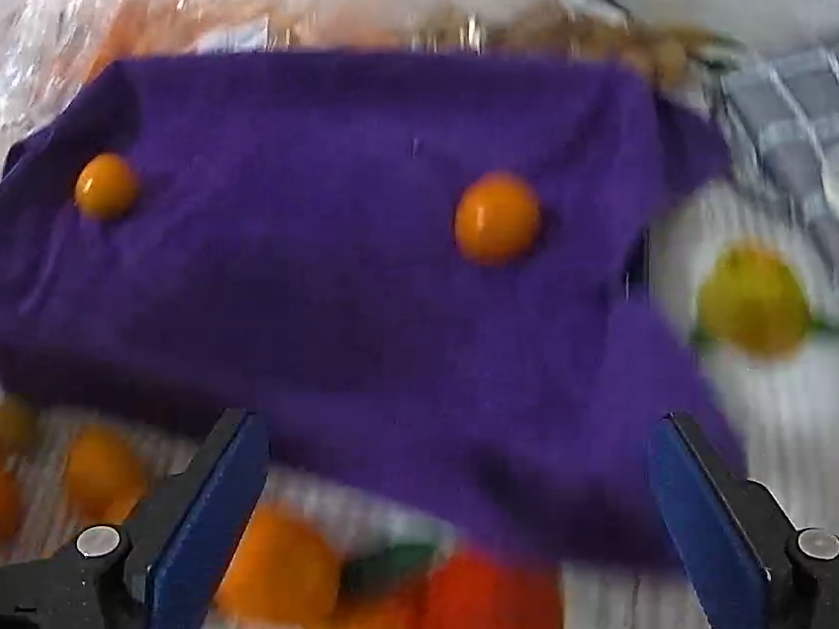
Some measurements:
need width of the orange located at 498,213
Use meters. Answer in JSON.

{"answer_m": 0.033}

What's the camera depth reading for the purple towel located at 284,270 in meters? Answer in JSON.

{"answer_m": 0.254}

